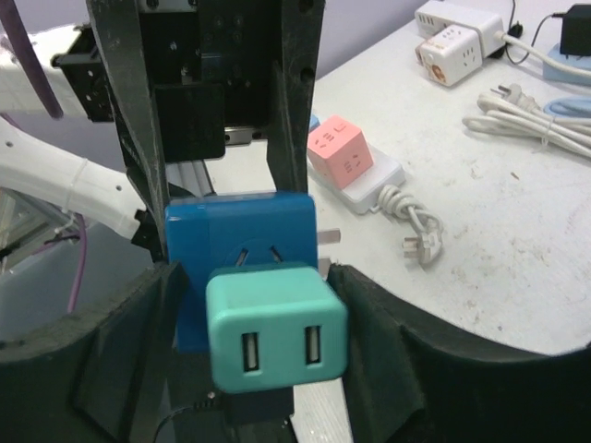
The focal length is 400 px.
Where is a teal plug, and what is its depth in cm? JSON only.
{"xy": [275, 309], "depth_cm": 11.2}
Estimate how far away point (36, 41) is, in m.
0.32
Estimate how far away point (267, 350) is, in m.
0.11
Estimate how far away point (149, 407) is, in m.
0.12
